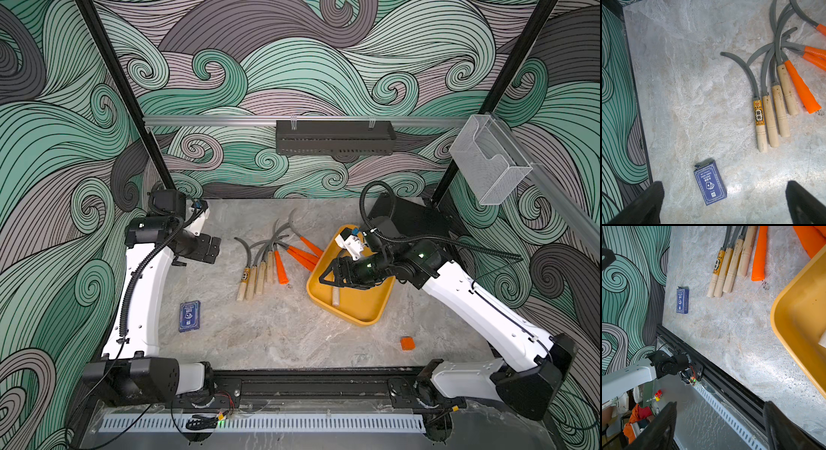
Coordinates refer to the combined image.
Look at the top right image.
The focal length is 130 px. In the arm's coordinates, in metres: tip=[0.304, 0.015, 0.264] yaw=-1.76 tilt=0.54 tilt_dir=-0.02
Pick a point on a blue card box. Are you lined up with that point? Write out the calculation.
Blue card box: pixel (710, 183)
Going straight down, the gripper lands at: (733, 139)
Gap right in the image ≈ -0.062 m
Gap up in the image ≈ -0.107 m
Image right, in the arm's axes = (cos(yaw), sin(yaw)) = (cos(-1.76), sin(-1.76)) = (-0.188, -0.982)
Image up, in the arm's axes = (-sin(yaw), cos(yaw)) = (0.982, -0.188)
Move = gap right · image right + gap up · image up = -0.062 · (-0.188, -0.982) + (-0.107) · (0.982, -0.188) = (-0.093, 0.081) m
New position = tip + move = (0.304, 0.015) + (-0.093, 0.081) = (0.211, 0.096) m
Length of the move = √((-0.093)² + 0.081²) = 0.123 m
Lined up (within 0.02 m)? 0.123 ≥ 0.02, so no
